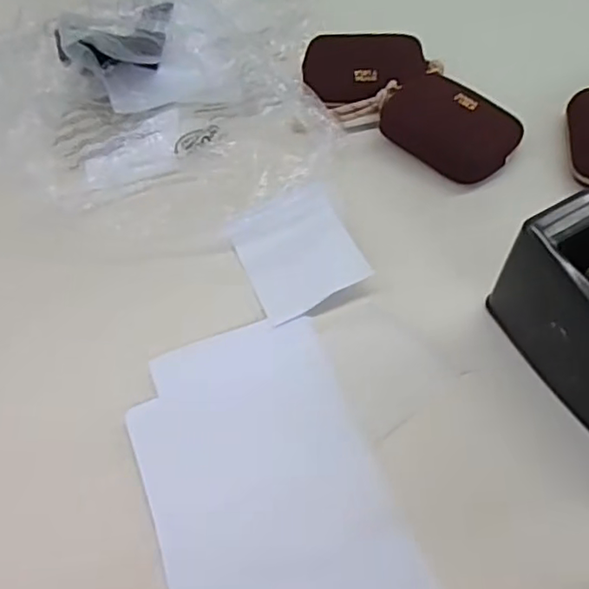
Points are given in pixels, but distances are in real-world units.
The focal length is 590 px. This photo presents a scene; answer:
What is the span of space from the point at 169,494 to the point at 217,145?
1.008 ft

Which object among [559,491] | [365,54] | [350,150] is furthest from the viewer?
[365,54]

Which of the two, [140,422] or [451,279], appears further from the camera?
[451,279]

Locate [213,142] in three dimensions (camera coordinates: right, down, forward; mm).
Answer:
(-73, -137, 535)

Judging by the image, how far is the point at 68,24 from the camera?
1.822 ft

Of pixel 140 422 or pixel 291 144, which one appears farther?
pixel 291 144

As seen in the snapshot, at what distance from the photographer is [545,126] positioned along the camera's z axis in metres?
0.519

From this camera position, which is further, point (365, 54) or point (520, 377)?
point (365, 54)

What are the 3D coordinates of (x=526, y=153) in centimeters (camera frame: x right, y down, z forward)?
(19.7, -12.0, 49.7)

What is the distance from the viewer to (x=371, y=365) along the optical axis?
16.33 inches

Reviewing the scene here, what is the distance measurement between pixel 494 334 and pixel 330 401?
12.3cm

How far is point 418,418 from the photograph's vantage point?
15.36 inches

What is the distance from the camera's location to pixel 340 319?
0.436m

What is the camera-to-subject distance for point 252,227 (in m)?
0.489

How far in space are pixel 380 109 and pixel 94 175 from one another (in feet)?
0.860

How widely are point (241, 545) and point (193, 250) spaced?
236 millimetres

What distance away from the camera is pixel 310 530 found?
36.0 centimetres

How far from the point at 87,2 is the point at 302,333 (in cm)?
47.2

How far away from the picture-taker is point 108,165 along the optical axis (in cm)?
53.8

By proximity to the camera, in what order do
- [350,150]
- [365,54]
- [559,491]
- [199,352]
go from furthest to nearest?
[365,54] > [350,150] > [199,352] > [559,491]

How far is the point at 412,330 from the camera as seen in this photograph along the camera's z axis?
424 millimetres

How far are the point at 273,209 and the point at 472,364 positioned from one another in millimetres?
204

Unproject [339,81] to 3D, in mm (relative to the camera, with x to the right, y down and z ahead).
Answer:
(42, -198, 550)
